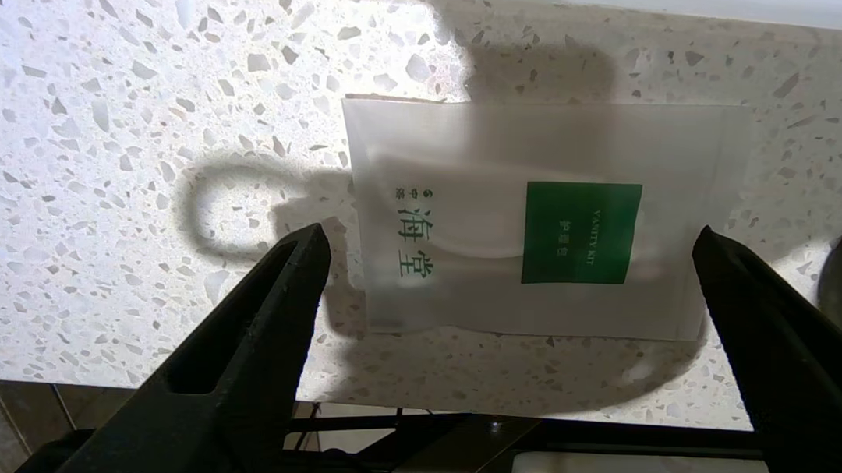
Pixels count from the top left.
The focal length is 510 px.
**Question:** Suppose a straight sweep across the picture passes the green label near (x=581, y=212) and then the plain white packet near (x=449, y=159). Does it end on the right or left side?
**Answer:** left

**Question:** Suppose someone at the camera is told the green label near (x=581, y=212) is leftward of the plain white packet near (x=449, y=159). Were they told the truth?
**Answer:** no

